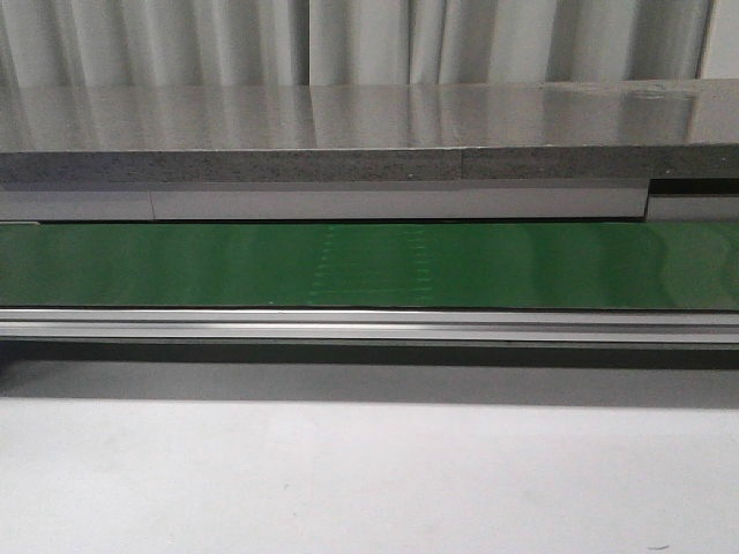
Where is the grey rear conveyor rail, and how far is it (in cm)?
(696, 200), 66.9 cm
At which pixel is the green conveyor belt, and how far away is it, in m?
(493, 264), 0.405 m
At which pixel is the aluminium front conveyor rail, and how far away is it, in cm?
(16, 323), 37.4 cm
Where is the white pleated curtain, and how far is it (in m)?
(44, 43), 1.260 m
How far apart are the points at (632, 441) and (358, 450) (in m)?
0.16
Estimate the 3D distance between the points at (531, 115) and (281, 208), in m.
0.78
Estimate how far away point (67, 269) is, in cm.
41.5
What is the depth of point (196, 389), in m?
0.39
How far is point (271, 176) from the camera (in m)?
0.67
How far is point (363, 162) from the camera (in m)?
0.65
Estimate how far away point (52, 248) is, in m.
0.45
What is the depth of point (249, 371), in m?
0.41
